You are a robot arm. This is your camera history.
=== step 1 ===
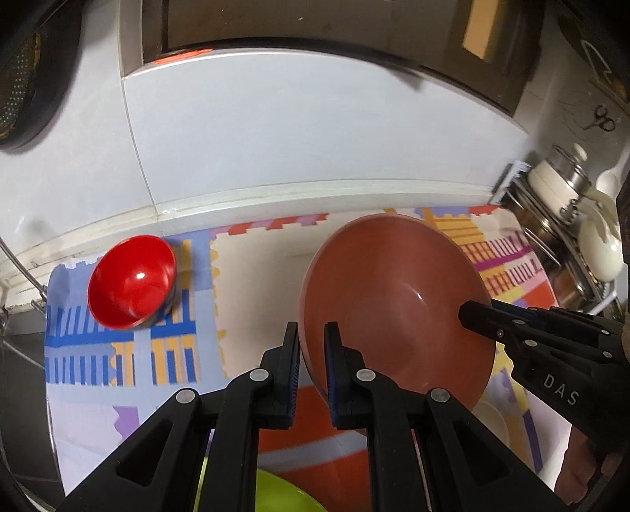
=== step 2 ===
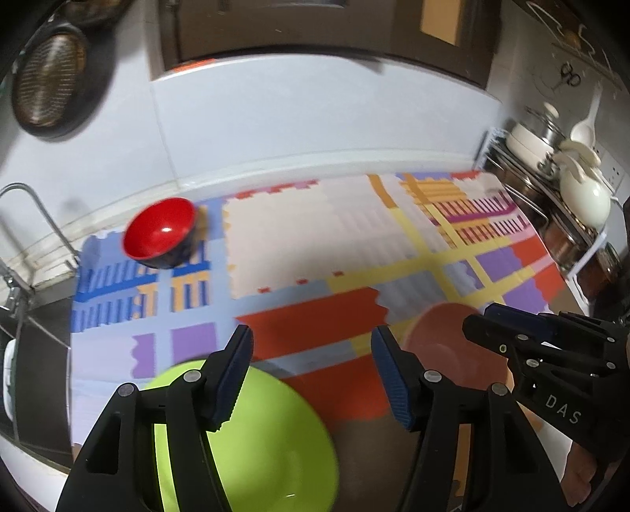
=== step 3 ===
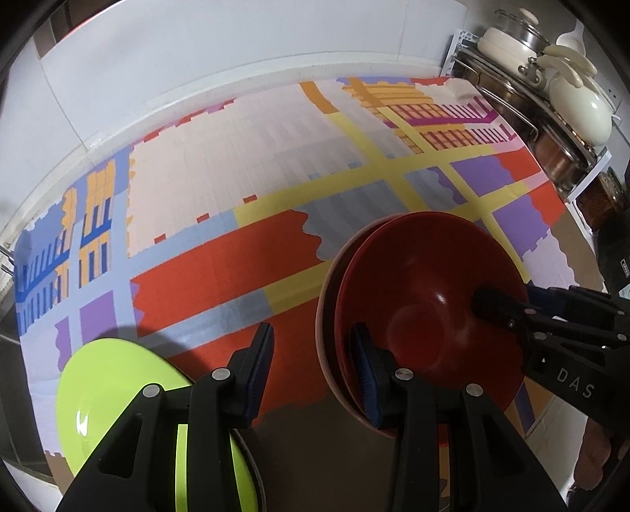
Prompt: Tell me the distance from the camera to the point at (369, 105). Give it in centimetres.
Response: 29.2 cm

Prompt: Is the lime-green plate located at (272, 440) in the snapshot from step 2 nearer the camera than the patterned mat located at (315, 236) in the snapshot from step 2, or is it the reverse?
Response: the lime-green plate

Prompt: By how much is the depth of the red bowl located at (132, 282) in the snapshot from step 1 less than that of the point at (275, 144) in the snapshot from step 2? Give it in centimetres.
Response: 12.5 cm

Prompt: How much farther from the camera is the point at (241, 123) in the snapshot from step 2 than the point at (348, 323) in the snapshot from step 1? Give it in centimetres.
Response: 17.1 cm

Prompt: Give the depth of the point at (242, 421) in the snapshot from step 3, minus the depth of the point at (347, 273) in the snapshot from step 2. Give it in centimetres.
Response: -24.7 cm

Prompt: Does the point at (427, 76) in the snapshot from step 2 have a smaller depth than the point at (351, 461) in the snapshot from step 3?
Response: no

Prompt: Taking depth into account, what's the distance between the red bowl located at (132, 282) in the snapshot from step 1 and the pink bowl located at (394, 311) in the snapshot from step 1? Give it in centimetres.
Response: 28.4 cm

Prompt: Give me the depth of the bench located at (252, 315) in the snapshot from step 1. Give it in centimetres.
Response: 26.0 cm

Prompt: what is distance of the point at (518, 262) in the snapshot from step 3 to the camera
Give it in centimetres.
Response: 19.7 cm

